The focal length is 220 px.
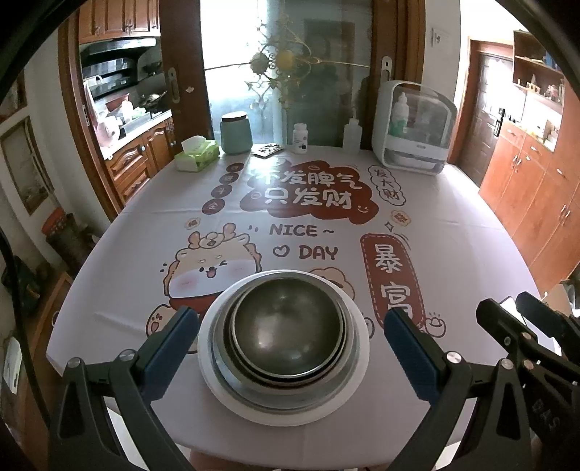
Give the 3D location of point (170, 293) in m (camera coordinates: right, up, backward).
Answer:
(-0.201, -0.081, -0.336)

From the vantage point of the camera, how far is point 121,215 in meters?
0.501

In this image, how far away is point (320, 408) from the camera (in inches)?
8.06

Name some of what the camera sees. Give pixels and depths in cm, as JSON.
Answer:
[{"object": "squeeze bottle", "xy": [352, 134], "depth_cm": 66.2}, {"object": "green jar", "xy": [236, 132], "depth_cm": 66.7}, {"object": "white plate", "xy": [361, 348], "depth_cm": 25.5}, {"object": "white storage box", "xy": [413, 127], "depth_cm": 54.6}, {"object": "pill bottle", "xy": [300, 138], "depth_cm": 66.5}, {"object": "tissue box", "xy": [198, 154], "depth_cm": 61.8}]

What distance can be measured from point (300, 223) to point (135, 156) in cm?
154.1

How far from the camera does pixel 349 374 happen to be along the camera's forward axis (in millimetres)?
233

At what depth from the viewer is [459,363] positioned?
5.6 centimetres

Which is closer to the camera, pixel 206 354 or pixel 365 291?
pixel 206 354

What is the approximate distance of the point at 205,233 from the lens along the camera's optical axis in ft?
1.436

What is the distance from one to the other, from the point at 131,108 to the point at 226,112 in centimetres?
120.5

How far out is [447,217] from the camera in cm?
47.5

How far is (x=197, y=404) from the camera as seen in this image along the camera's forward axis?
0.711ft

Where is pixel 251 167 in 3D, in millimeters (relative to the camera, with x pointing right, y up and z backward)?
(-114, 239, -642)

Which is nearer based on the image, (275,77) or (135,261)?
(135,261)

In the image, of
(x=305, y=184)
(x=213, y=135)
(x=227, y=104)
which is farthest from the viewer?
(x=213, y=135)

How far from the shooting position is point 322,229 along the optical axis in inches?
17.38

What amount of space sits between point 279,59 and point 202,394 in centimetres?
90.7

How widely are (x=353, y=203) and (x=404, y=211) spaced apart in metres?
0.130
